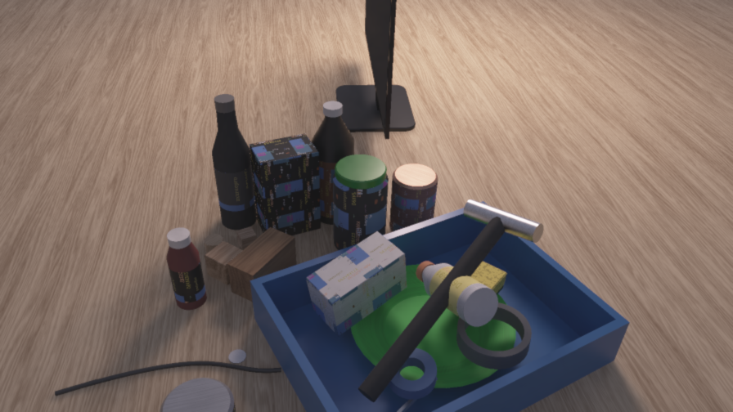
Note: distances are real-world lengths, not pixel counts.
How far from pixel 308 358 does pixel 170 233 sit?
9.94 inches

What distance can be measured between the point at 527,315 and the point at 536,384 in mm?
160

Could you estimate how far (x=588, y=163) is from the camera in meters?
1.230

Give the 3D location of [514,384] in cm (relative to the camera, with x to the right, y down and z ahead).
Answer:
(17.1, 20.7, 70.2)

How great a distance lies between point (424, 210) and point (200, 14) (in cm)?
124.9

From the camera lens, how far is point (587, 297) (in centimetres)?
81.4

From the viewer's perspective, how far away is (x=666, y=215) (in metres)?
1.092

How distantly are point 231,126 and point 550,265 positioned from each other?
51.9cm

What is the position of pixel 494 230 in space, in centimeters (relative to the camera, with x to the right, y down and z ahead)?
(16.9, 3.3, 80.1)

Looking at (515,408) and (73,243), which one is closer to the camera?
(515,408)

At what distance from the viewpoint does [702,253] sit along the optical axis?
3.310 feet

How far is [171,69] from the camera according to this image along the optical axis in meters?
1.546

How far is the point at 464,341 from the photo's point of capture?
763mm

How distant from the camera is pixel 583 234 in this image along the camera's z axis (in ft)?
3.418

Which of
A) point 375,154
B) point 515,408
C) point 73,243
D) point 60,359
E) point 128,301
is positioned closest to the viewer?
point 515,408

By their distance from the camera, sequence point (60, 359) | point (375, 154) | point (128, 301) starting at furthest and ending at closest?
point (375, 154) → point (128, 301) → point (60, 359)

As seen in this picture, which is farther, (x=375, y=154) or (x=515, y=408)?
(x=375, y=154)

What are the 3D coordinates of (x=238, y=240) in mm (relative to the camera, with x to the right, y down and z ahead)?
(-210, 57, 992)

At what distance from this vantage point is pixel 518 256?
0.924 metres

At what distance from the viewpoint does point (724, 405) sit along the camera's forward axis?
76.7 cm

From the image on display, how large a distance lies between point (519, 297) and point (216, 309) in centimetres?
44.9

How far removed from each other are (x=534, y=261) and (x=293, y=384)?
1.283 ft

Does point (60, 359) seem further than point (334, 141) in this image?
No
